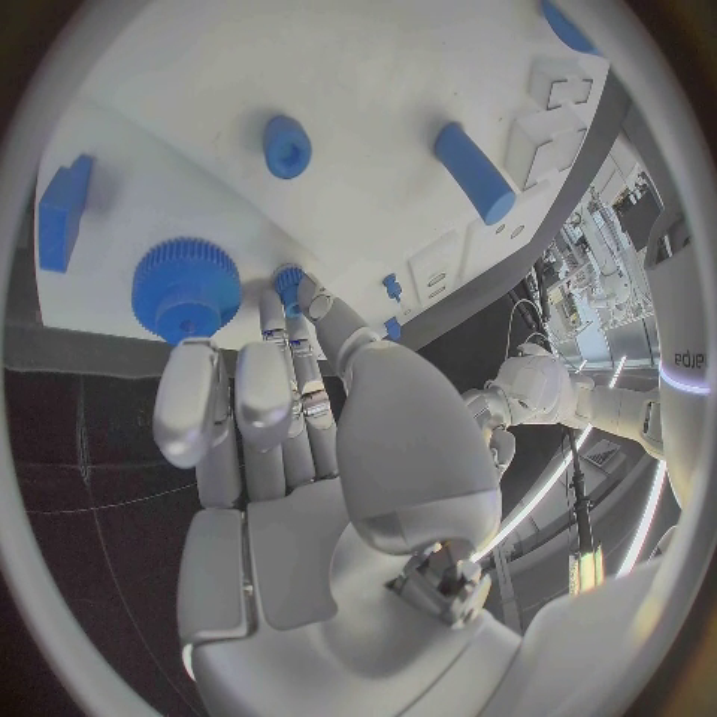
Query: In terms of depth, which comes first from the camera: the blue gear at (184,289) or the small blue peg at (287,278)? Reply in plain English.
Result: Checking the blue gear at (184,289) against the small blue peg at (287,278), the one with less depth is the blue gear.
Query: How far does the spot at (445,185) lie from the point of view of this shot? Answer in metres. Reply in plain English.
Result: The estimated depth of the spot at (445,185) from the camera is 0.091 metres.
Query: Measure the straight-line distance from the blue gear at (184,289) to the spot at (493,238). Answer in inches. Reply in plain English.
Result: The vector from the blue gear at (184,289) to the spot at (493,238) has a length of 10.8 inches.
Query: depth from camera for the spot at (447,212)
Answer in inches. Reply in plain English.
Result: The estimated depth of the spot at (447,212) from the camera is 5.2 inches.
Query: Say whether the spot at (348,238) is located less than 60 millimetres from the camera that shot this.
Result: No
